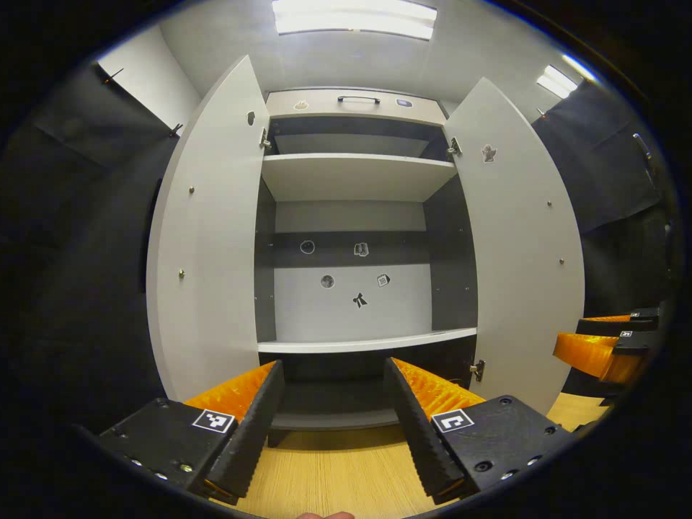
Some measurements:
the spot at pixel (x=386, y=232) → the shoe cabinet seen at (x=353, y=108) length (inches)	14.8
the spot at pixel (x=184, y=408) depth (inches)	2.4
dist the spot at pixel (x=184, y=408) to the spot at pixel (x=495, y=309) (inches)	17.2
the shoe cabinet seen at (x=353, y=108) camera distance (inches)	16.4
the spot at pixel (x=535, y=293) distance from viewpoint (inches)	9.7
foreground pick, the spot at pixel (x=342, y=120) vs the spot at pixel (x=386, y=232)	spot at pixel (x=342, y=120)
deeper of the spot at pixel (x=495, y=309) and the spot at pixel (x=259, y=216)	spot at pixel (x=259, y=216)
the spot at pixel (x=507, y=194) observed depth (inches)	11.6
